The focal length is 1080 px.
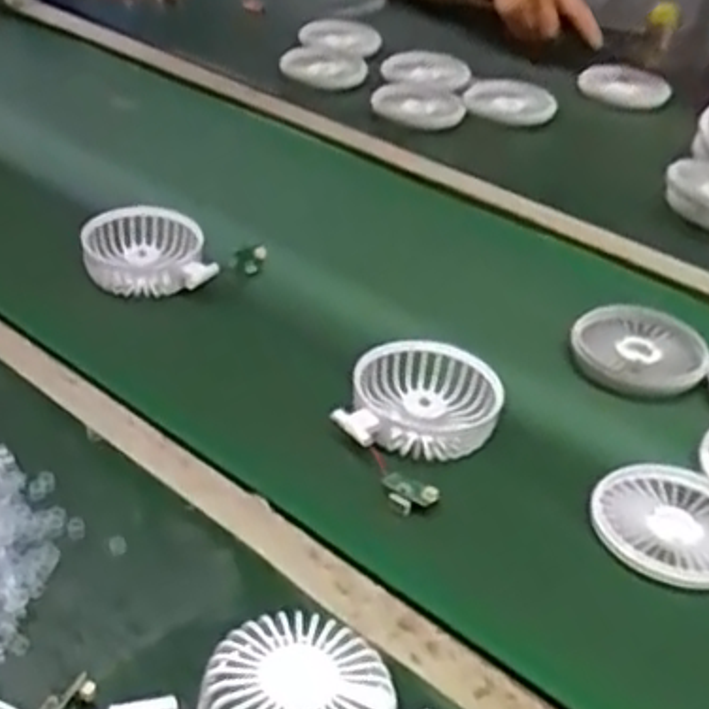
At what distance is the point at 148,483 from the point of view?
61.5 cm

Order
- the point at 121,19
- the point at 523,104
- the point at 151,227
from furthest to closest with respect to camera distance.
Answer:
the point at 121,19
the point at 523,104
the point at 151,227

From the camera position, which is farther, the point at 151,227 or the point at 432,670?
the point at 151,227

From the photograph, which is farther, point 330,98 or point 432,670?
point 330,98

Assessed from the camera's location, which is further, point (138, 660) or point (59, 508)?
point (59, 508)

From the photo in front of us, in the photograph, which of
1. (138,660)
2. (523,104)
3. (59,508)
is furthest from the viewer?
(523,104)

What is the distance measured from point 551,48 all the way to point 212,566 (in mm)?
866

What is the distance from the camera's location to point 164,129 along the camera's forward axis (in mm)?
1118

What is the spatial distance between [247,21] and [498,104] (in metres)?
0.361

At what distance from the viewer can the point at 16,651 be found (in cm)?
50.7

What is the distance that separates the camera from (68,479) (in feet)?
1.989

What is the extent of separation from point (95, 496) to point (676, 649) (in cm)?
32.9

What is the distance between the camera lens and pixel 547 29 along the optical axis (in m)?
1.239

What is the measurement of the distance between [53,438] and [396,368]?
226 millimetres

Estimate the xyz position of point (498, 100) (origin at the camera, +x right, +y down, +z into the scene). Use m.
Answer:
(0.140, -0.253, 1.109)

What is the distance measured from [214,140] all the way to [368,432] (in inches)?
21.51

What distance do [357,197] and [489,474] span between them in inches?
16.03

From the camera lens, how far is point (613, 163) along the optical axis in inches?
46.84

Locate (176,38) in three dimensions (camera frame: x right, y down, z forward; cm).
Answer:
(-21.9, -38.7, 130.3)

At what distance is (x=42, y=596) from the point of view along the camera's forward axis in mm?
535

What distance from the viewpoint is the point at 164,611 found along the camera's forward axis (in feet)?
1.761

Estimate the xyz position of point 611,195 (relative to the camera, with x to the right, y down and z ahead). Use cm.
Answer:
(26.5, -16.7, 118.5)

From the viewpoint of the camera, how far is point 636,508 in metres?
0.646
